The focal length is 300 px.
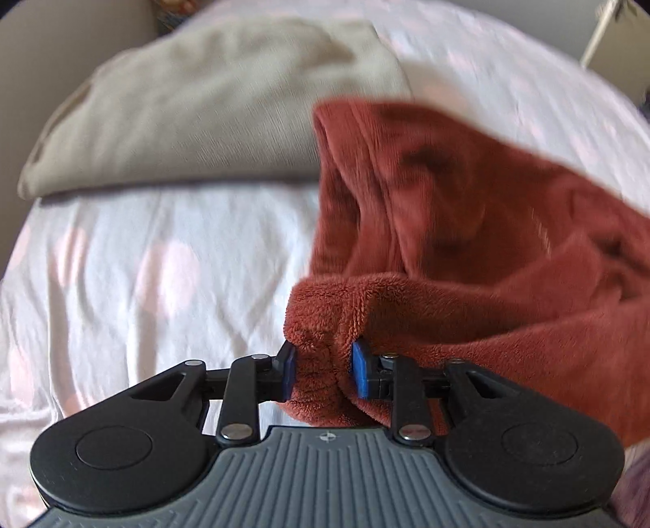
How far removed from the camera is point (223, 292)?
0.786 feet

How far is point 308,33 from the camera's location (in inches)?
12.02

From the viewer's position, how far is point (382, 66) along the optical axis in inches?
11.42

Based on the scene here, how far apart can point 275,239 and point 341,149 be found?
10.1cm

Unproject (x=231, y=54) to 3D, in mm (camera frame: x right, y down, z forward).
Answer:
(-114, -262, 286)

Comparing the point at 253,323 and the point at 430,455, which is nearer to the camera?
the point at 430,455

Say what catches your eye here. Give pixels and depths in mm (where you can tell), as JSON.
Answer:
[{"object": "rust-red fleece garment", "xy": [467, 228]}, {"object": "folded beige garment", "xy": [203, 110], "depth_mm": 253}]

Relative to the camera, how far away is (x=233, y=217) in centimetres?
26.9

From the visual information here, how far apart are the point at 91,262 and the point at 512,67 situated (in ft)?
2.751

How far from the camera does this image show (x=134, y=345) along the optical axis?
214mm

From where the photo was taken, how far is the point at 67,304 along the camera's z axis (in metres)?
0.223

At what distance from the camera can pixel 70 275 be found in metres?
0.236

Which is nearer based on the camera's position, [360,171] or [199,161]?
[360,171]

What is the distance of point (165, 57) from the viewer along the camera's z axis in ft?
0.934

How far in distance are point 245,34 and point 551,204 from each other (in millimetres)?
434

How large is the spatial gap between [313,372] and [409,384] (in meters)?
0.058

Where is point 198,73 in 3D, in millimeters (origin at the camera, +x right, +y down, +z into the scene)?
(-149, -230, 276)

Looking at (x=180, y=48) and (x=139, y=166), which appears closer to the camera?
(x=139, y=166)
